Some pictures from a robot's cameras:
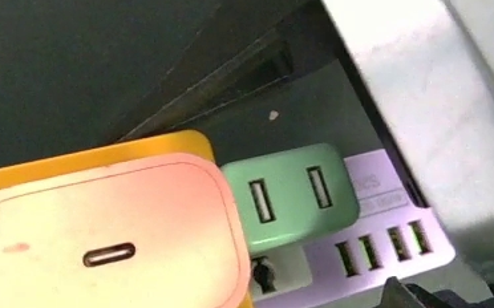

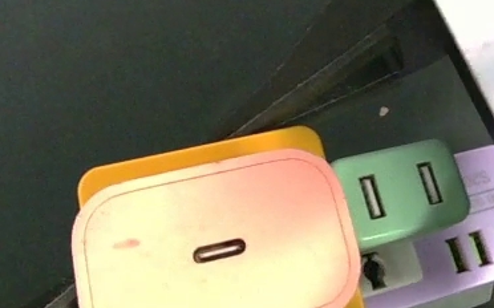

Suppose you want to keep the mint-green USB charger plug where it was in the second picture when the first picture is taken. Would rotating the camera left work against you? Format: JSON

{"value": "no"}

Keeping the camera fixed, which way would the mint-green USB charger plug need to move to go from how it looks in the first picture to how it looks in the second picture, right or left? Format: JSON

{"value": "right"}

